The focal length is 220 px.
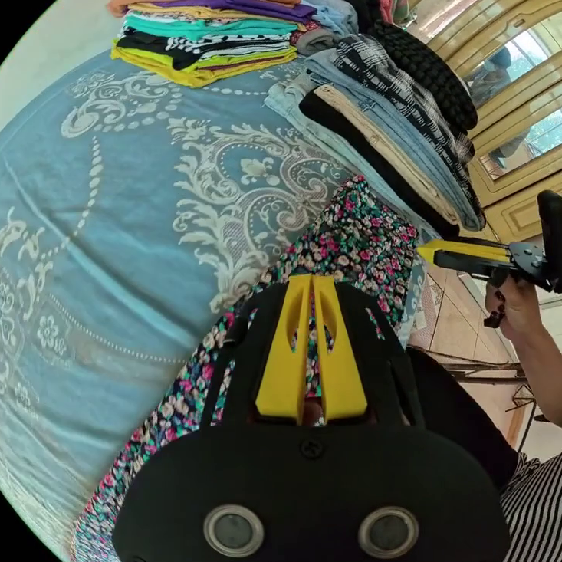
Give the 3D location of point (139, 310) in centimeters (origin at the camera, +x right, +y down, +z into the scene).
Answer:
(-17.6, 3.4, 23.5)

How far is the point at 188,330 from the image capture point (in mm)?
248

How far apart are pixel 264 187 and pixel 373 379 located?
0.321 metres

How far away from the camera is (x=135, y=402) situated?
207mm

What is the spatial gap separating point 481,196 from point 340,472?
180.4 centimetres

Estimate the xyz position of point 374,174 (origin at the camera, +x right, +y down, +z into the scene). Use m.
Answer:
(0.183, -0.219, 0.378)

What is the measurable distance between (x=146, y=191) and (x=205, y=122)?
6.91 inches

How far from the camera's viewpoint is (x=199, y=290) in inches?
10.36

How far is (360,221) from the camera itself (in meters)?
0.346

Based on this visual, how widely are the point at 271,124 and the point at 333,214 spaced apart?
231 millimetres

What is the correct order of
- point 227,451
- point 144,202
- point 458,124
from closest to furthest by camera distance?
point 227,451 < point 144,202 < point 458,124

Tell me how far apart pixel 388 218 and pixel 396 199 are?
0.067 metres

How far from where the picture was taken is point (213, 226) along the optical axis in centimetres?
28.6

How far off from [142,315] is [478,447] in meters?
0.595

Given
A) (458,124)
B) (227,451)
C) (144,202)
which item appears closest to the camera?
(227,451)

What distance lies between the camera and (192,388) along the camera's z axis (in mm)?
213

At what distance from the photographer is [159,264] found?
0.835 ft

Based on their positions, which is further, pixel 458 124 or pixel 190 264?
pixel 458 124

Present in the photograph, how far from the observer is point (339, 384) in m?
0.066

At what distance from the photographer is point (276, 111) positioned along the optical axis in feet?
1.242

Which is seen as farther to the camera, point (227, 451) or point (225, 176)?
point (225, 176)

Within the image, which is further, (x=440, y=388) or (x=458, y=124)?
(x=458, y=124)

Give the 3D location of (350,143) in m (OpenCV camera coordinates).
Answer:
(0.127, -0.269, 0.355)
